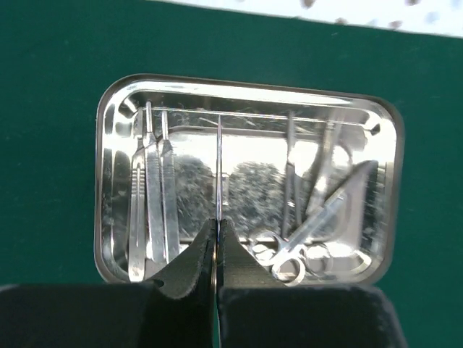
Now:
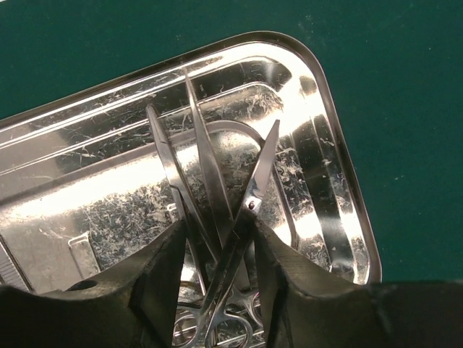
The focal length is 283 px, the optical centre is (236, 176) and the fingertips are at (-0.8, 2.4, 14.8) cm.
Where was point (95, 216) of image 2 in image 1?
[240, 163]
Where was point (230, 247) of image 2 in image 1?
[315, 213]
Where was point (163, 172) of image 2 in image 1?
[287, 153]
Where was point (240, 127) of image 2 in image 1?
[343, 145]
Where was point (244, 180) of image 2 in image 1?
[334, 177]
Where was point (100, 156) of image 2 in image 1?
[258, 127]
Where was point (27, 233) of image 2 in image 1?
[190, 155]
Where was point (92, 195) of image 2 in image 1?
[244, 149]
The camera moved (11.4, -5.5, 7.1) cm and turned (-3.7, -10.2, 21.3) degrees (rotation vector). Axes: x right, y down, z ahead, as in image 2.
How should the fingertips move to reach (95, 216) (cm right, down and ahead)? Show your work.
Match in image 1: (240, 163)
Lens distortion: small
Without the rotation = (240, 163) rotated by (3.7, 10.2, -21.3) degrees = (281, 135)
Shift in x = 281 - 95 = 186 px
Pixels from centre = 281 - 236 = 45 px
Depth = (focal length * move right - pixels from centre * move ahead) / shift = (283 * 11.4 - 45 * 7.1) / 186 = (3226.2 - 319.5) / 186 = 2906.7 / 186 = 15.6 cm
Right of the camera = (x - centre x) * depth / focal length = (95 - 236) * 15.6 / 283 = -7.8 cm
Down from the camera = (y - centre y) * depth / focal length = (216 - 176) * 15.6 / 283 = 2.2 cm
From the fingertips = (right, down, depth) - fingertips = (-7.8, 2.2, 15.6) - (-0.8, 2.4, 14.8) = (-7.0, -0.2, 0.8) cm
Between the fingers? no
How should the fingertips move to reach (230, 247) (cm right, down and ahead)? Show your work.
Match in image 1: (315, 213)
Lens distortion: small
Without the rotation = (315, 213) rotated by (3.7, 10.2, -21.3) degrees = (377, 154)
Shift in x = 377 - 230 = 147 px
Pixels from centre = 377 - 236 = 141 px
Depth = (focal length * move right - pixels from centre * move ahead) / shift = (283 * 11.4 - 141 * 7.1) / 147 = (3226.2 - 1001.1) / 147 = 2225.1 / 147 = 15.1 cm
Right of the camera = (x - centre x) * depth / focal length = (230 - 236) * 15.1 / 283 = -0.3 cm
Down from the camera = (y - centre y) * depth / focal length = (247 - 176) * 15.1 / 283 = 3.8 cm
From the fingertips = (right, down, depth) - fingertips = (-0.3, 3.8, 15.1) - (-0.8, 2.4, 14.8) = (0.5, 1.4, 0.3) cm
Between the fingers? maybe
